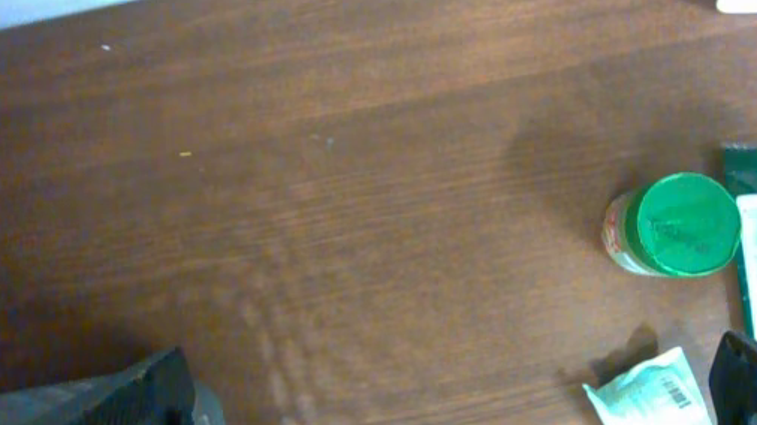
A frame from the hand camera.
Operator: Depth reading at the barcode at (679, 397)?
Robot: I'd say 33.9 cm.
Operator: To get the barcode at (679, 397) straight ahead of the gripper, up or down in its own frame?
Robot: Move the gripper down.
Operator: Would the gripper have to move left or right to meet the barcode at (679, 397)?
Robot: Easy: right.
